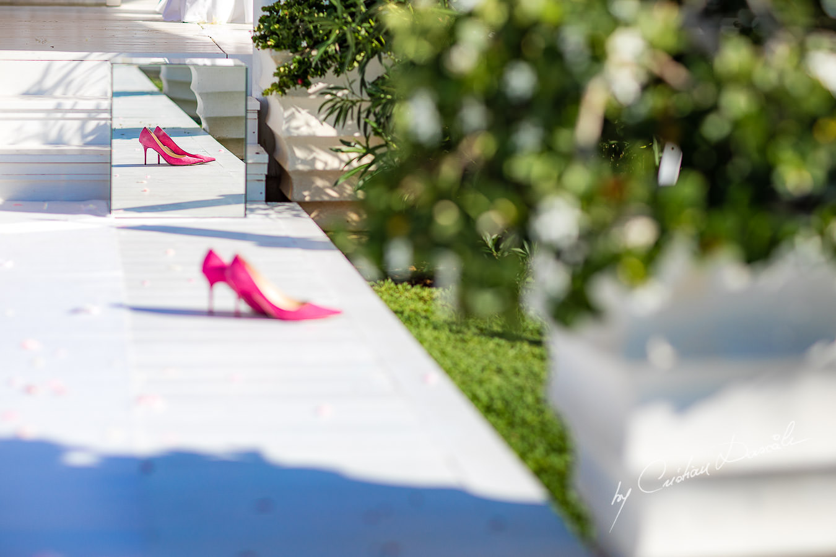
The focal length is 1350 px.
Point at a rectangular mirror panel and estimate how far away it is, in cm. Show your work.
Pixel: (179, 140)
Endpoints: (172, 216), (186, 64)
Apparent span = √((186 - 172)² + (216 - 64)²) = 153 px
Real span ≈ 37.3 cm
Depth = focal length · real span / apparent span = 1350 · 37.3 / 153 = 329.1 cm
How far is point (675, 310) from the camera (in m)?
1.554
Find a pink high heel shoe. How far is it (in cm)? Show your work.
Pixel: (269, 294)
Endpoints: (224, 273), (336, 314)
Apparent span = √((336 - 224)² + (314 - 273)²) = 119 px
Real span ≈ 21.2 cm
Depth = focal length · real span / apparent span = 1350 · 21.2 / 119 = 240.5 cm
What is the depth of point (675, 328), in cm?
156.1
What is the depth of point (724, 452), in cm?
161.3
